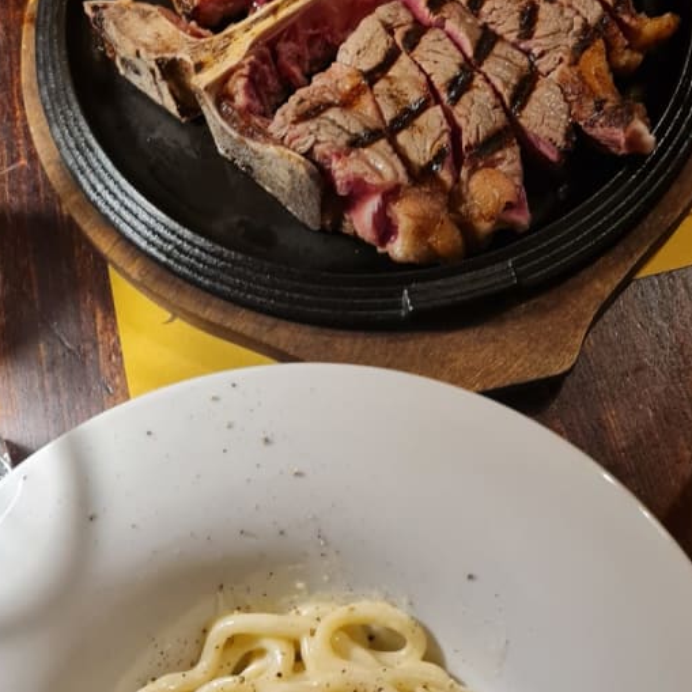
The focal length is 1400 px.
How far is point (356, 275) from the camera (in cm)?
55.8
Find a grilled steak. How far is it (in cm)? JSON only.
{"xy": [404, 18], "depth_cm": 59.8}
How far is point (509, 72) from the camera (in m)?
0.58
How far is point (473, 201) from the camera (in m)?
0.56
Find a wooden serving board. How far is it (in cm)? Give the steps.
Pixel: (411, 350)
Opposite edges: (27, 42), (613, 292)
Span in pixels = sqrt((613 - 27)^2 + (292 - 42)^2) = 637 px
Physical span ≈ 25.1 cm
Distance = focal length * physical span / span in pixels = 1400 * 25.1 / 637 = 55.2 cm
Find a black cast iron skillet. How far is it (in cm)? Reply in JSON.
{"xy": [220, 196], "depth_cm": 58.4}
